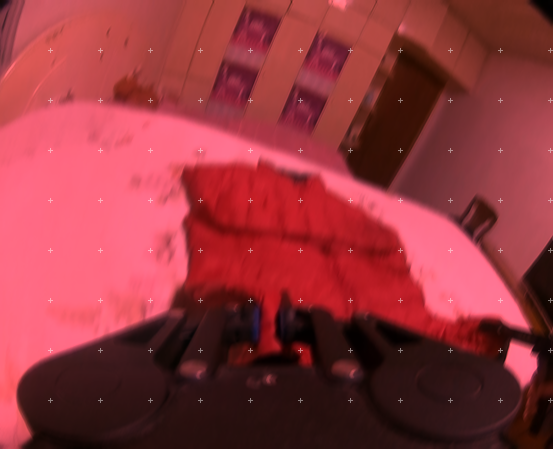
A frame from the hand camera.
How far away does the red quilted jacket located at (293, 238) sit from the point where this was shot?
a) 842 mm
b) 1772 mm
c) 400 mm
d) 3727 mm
c
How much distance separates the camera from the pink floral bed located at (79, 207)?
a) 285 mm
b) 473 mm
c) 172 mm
a
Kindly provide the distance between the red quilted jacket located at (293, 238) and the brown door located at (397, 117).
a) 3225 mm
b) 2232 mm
a
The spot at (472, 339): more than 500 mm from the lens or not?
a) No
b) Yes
a
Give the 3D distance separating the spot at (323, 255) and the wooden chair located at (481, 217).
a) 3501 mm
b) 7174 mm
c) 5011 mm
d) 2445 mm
d
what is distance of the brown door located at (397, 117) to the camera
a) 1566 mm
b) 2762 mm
b
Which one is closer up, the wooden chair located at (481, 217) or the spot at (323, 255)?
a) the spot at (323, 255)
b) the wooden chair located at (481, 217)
a
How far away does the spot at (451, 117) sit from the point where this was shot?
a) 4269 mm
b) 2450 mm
b
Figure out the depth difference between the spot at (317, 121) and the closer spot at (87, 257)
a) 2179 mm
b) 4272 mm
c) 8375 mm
a
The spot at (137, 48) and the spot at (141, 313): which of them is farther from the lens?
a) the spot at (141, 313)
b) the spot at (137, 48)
b
